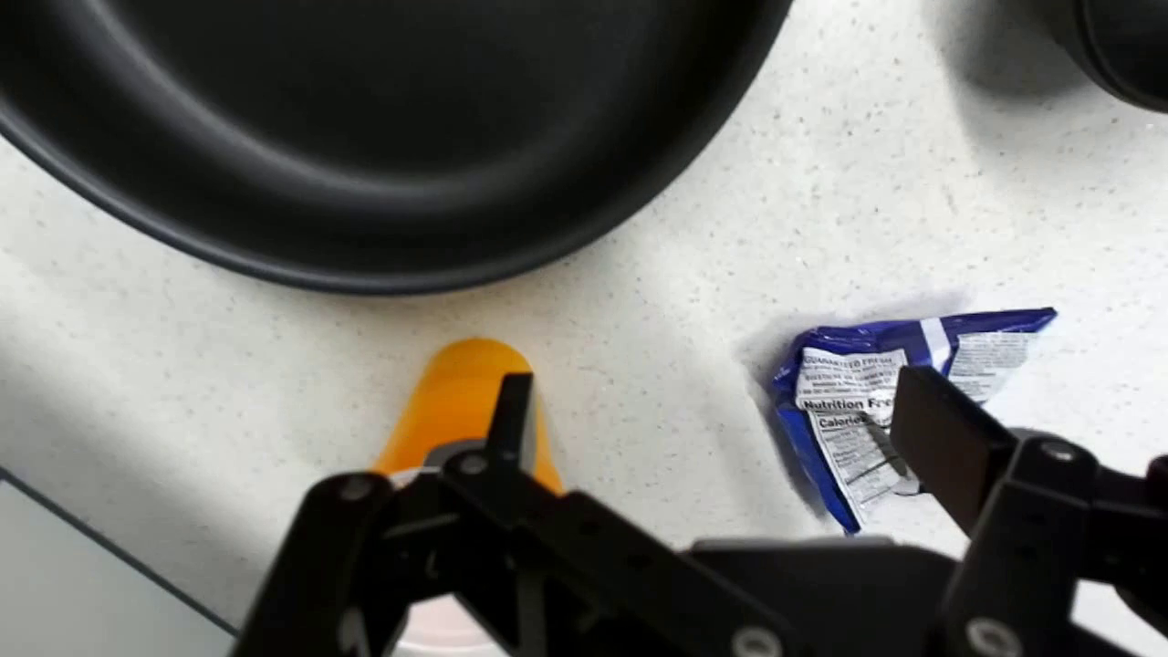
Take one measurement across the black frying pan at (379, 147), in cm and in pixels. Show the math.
True size ≈ 22.2 cm
Edge pixels: (18, 146), (703, 146)
Apparent size = 703 − 18 = 685 px
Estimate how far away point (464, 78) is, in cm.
26.4
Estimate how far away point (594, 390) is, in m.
0.346
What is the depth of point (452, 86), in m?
0.265
